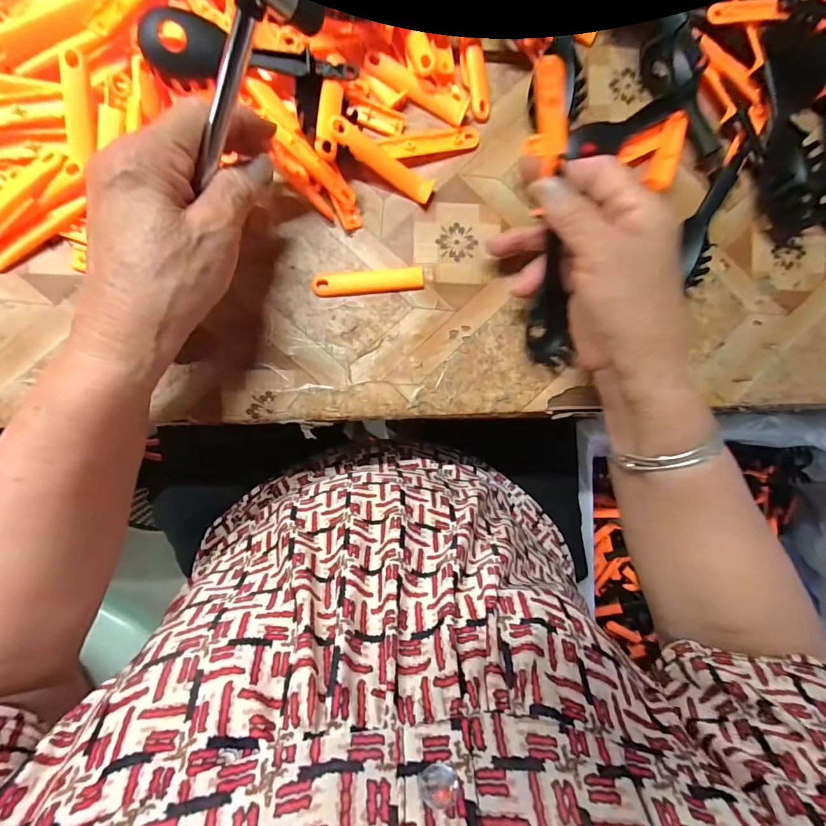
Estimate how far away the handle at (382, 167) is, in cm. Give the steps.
Opposite edges: (332, 125), (431, 198)
Actual size ≈ 8.2 cm
Size in pixels = √((431 − 332)² + (198 − 125)²) = 123 px
Focal length ≈ 420 px
Depth = focal length × actual size / size in pixels = 420 × 8.2 / 123 = 28.0 cm
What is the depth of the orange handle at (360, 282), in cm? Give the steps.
Opposite edges: (310, 287), (425, 277)
Actual size ≈ 7.9 cm
Size in pixels = √((425 − 310)² + (287 − 277)²) = 115 px
Depth = focal length × actual size / size in pixels = 420 × 7.9 / 115 = 28.9 cm
